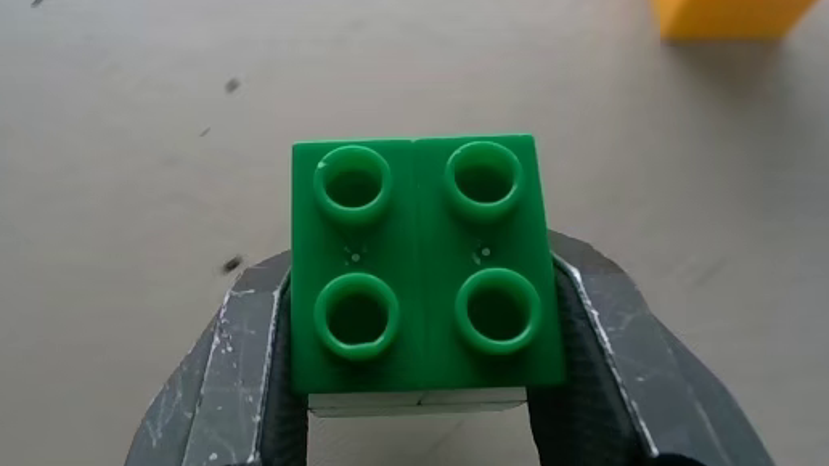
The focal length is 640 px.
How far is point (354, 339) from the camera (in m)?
0.077
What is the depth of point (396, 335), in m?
0.074
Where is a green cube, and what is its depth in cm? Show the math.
Pixel: (424, 286)
Edges: (292, 269), (549, 260)
Span in the image = √((549 − 292)² + (269 − 260)²) = 257 px
Physical span ≈ 3.1 cm
Depth = focal length × physical span / span in the image = 640 × 3.1 / 257 = 7.7 cm
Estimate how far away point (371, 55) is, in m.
0.146
